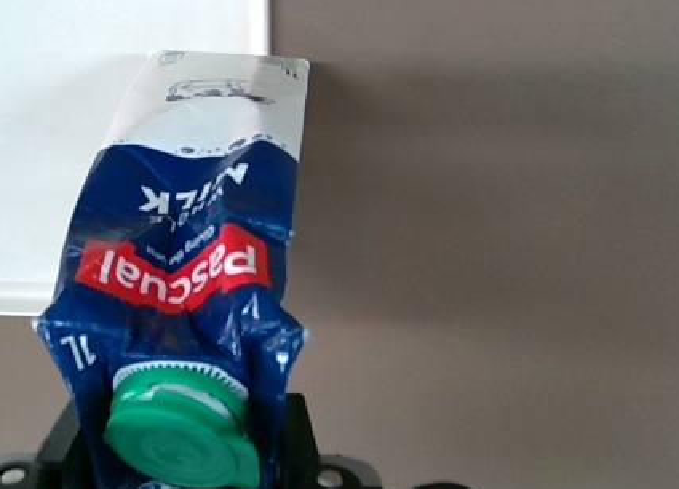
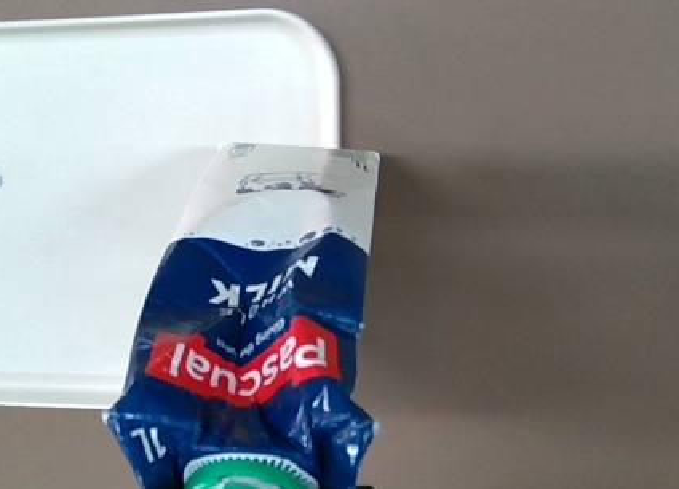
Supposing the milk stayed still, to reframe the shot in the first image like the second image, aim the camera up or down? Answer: Up.
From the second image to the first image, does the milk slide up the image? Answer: Yes.
